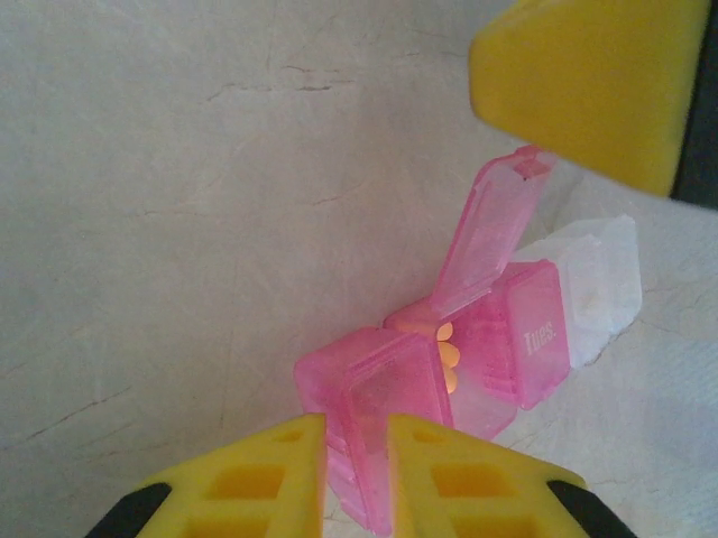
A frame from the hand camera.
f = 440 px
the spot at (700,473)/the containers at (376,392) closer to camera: containers at (376,392)
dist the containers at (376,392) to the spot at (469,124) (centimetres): 9
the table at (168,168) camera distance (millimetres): 87
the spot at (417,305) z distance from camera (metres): 0.12
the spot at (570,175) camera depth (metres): 0.18
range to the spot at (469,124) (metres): 0.14
